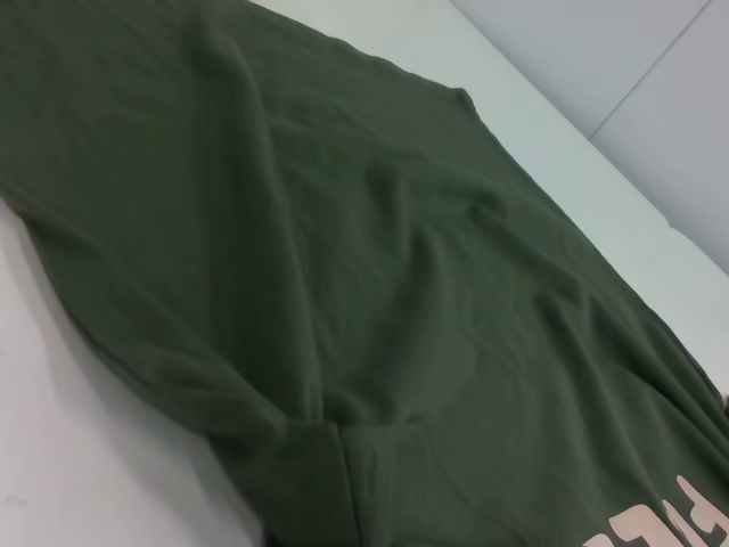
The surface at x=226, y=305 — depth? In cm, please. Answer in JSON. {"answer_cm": 26.0}
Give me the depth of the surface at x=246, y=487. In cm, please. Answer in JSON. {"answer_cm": 20.3}
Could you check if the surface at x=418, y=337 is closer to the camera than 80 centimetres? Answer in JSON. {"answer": true}
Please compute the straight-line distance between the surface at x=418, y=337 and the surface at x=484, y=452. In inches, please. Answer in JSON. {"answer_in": 2.4}
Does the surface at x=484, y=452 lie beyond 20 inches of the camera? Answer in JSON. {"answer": false}
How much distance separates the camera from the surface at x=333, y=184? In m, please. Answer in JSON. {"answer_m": 0.396}
